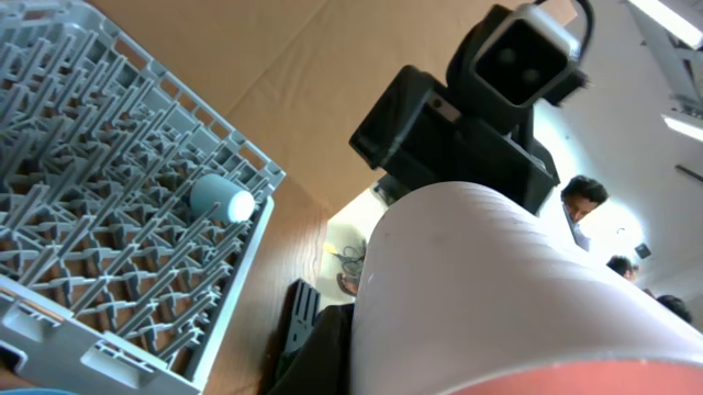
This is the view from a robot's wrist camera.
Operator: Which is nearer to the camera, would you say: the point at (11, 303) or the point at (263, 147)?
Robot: The point at (11, 303) is closest.
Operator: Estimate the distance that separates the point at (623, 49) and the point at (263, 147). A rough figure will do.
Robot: About 341 cm.
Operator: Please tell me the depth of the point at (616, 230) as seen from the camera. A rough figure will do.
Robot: Roughly 372 cm.
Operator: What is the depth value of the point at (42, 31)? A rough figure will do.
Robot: Estimated at 55 cm.
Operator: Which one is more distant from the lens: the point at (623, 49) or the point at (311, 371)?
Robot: Looks like the point at (623, 49).
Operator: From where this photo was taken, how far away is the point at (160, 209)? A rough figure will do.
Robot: Around 51 cm.
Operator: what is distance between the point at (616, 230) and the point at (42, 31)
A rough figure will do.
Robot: It's about 458 cm.
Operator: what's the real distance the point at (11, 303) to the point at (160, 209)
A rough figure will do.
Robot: Around 23 cm, point to point.
